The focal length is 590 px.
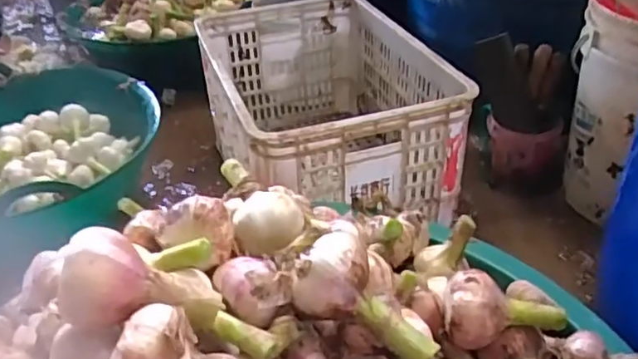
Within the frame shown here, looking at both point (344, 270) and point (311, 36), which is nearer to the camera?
point (344, 270)

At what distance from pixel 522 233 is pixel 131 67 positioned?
1035mm

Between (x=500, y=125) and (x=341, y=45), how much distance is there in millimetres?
425

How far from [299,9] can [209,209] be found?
3.131ft

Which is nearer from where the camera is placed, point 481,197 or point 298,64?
point 481,197

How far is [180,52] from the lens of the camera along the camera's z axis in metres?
1.51

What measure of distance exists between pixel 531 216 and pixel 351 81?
0.54m

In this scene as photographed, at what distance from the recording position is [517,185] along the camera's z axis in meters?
1.22

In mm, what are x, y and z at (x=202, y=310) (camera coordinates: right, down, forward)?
(-76, 86, 385)

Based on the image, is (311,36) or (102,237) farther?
(311,36)

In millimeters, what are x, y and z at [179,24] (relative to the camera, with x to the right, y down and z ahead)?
(-360, -399, 1508)

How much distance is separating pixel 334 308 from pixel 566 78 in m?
0.91

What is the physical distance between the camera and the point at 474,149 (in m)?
1.33

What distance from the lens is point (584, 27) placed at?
1.02m

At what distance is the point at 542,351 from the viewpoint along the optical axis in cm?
52.1

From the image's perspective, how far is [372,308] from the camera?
409 mm

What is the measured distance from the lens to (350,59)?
4.561ft

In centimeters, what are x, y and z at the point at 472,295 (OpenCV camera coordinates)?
(13.1, 9.9, 50.2)

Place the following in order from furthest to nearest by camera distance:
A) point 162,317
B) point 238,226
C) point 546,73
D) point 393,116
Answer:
1. point 546,73
2. point 393,116
3. point 238,226
4. point 162,317

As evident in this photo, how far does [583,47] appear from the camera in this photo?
1.01 meters

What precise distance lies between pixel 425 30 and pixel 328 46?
232 millimetres

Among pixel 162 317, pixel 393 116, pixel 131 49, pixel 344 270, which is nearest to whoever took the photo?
pixel 162 317

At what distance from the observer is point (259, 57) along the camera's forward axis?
1.32 meters
